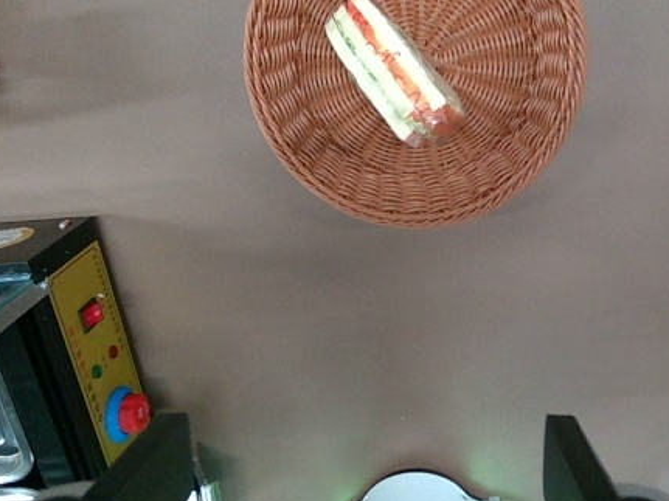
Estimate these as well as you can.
Q1. how much further forward from the jaw tips to the basket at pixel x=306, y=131
a. 0.209 m
b. 0.423 m
A1. b

Q2. Tell me the sideways distance I'd have to cover to line up with the basket.
a. right 0.089 m
b. left 0.089 m
A2. b

Q3. Based on the wrist camera image, which vertical direction must the end effector shift to point directly at the basket?
a. down
b. up
A3. b

